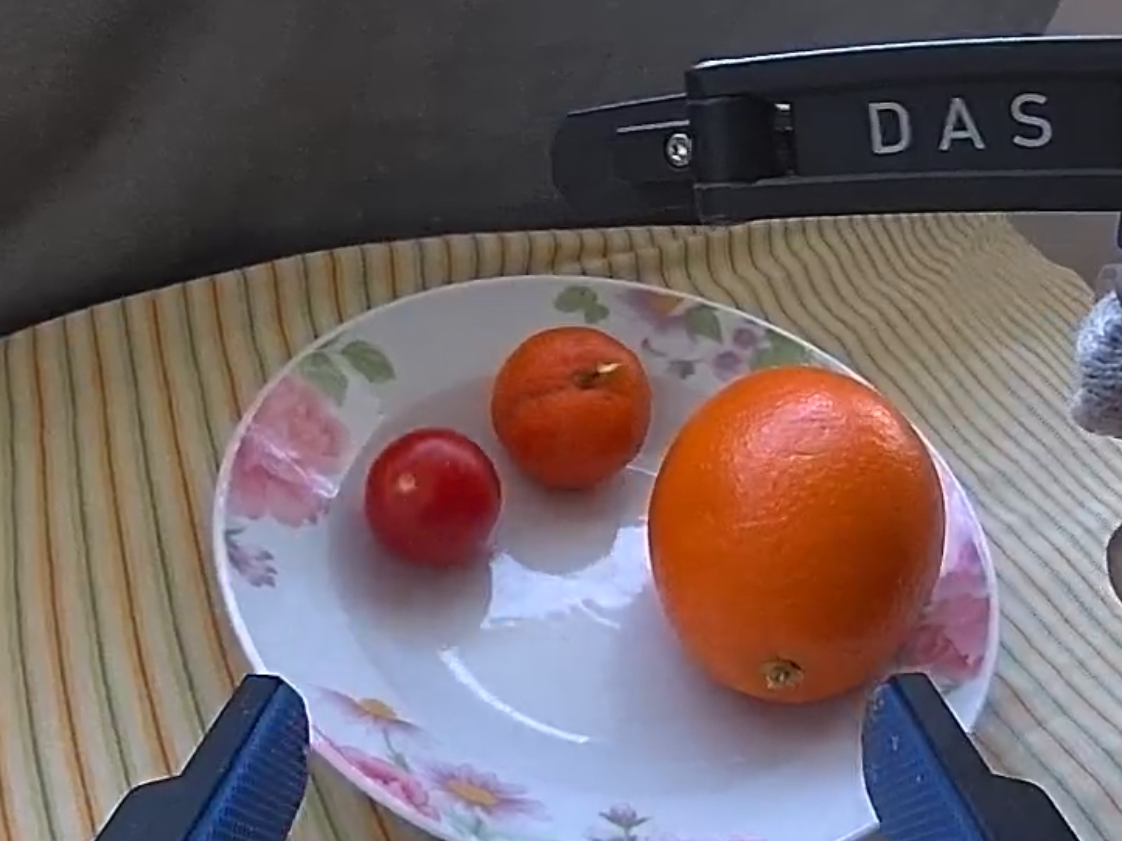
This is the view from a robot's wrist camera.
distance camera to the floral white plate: 19.7 centimeters
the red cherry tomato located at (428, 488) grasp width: 3.0 centimeters
